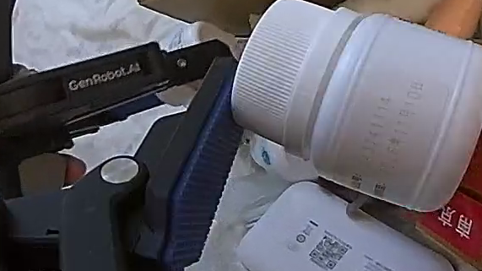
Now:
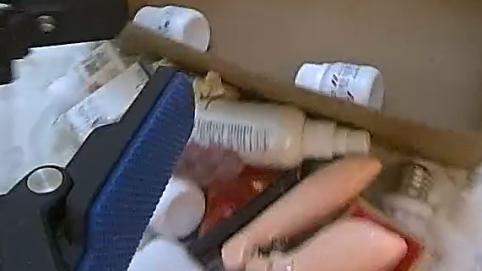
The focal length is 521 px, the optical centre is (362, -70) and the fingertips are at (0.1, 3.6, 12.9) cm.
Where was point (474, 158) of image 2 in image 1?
out of view
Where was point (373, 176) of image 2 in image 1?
[476, 4]
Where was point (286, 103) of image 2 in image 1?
out of view
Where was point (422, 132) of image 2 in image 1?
out of view
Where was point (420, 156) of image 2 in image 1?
out of view
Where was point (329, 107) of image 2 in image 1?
out of view
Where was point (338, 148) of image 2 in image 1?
out of view
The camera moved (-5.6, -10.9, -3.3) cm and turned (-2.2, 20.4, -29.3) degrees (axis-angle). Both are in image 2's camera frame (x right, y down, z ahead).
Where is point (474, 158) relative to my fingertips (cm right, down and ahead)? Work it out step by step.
Match in image 1: out of view, so can't triangulate
Estimated depth ≈ 26.7 cm
Right of the camera ≈ 6.3 cm
Down from the camera ≈ 12.8 cm
From the fingertips = (right, down, depth) - fingertips = (6.3, 12.8, 26.7) - (0.1, 3.6, 12.9) = (6.2, 9.2, 13.8) cm
Would the fingertips close on that exact spot? no
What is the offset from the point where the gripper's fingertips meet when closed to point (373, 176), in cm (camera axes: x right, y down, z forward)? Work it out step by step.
Match in image 1: (476, 4)
Lens distortion: too large to triangulate
Estimated depth ≈ 26.2 cm
Right of the camera ≈ 0.6 cm
Down from the camera ≈ 13.4 cm
From the fingertips = (right, down, depth) - fingertips = (0.6, 13.4, 26.2) - (0.1, 3.6, 12.9) = (0.5, 9.8, 13.3) cm
Would the fingertips close on that exact spot? no
